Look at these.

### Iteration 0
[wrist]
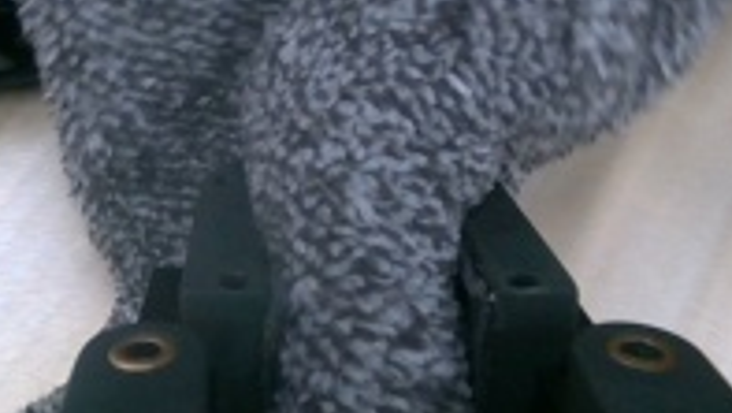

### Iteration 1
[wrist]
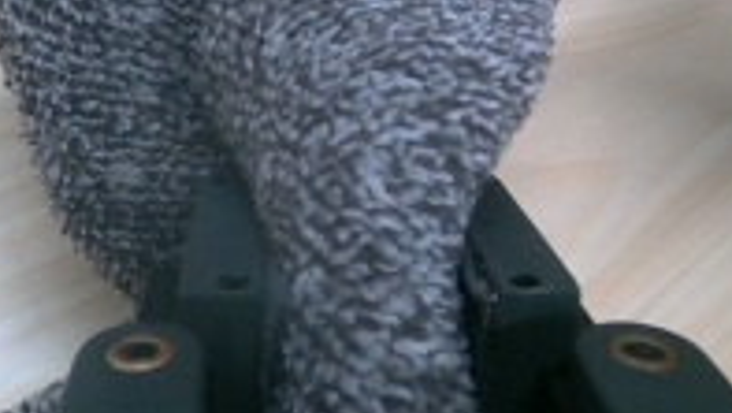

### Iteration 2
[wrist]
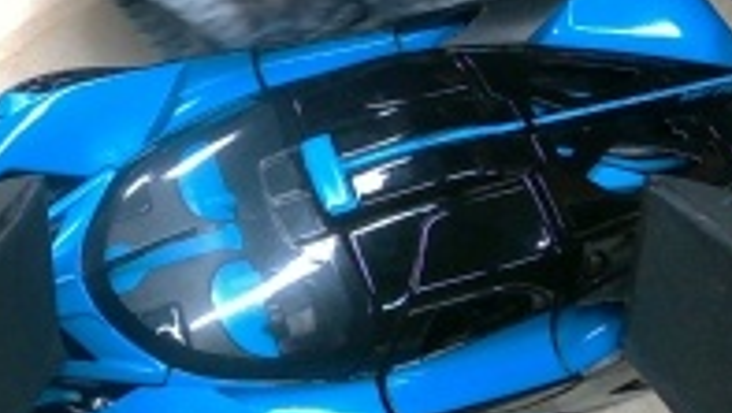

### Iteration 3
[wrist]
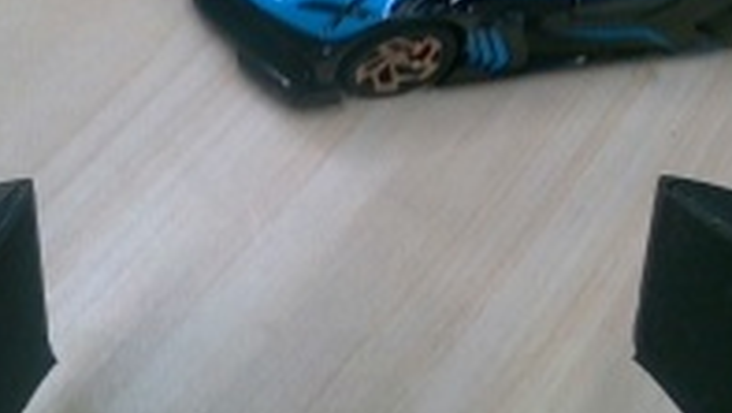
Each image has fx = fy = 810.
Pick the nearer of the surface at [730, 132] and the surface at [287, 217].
surface at [287, 217]
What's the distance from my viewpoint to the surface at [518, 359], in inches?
5.6
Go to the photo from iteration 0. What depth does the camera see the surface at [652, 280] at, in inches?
6.0
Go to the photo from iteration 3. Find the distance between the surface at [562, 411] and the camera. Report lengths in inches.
5.6
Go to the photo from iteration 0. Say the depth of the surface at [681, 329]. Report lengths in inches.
5.9
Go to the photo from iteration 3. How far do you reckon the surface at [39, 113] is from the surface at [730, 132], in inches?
5.5
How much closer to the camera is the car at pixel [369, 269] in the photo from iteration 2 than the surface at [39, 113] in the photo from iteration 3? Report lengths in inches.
1.6
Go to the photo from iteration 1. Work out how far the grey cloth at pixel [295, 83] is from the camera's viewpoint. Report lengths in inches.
3.2
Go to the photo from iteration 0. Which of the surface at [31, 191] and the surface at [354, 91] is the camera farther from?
surface at [31, 191]
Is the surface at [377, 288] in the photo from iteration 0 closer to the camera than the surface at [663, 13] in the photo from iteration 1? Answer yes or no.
Yes
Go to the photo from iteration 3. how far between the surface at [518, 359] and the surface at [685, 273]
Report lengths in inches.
2.3
